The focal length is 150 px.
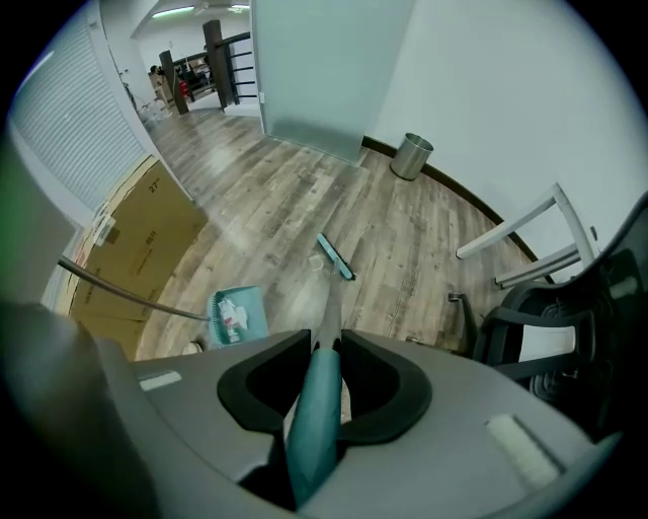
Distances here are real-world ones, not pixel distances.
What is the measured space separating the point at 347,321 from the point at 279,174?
3.233ft

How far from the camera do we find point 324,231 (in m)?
0.807

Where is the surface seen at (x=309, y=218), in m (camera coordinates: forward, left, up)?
(0.828, 0.097, 0.205)

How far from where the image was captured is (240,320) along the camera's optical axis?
585 mm

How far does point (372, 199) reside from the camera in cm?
93.8

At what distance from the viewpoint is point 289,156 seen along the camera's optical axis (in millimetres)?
1032

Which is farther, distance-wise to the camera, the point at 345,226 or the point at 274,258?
the point at 345,226

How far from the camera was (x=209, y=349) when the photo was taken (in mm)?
524

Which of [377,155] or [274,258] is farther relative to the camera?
[377,155]

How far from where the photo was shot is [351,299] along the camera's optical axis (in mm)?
686

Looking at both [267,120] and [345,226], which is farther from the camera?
[267,120]

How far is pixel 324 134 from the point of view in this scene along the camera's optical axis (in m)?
0.965

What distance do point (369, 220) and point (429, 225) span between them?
458mm

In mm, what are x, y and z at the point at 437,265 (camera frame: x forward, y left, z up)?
(808, -675, -59)

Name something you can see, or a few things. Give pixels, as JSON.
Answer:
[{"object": "teal broom grip", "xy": [311, 431]}]

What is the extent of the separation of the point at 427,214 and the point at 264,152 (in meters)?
1.329

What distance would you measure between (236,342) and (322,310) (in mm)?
402

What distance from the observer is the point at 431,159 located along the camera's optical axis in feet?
3.353
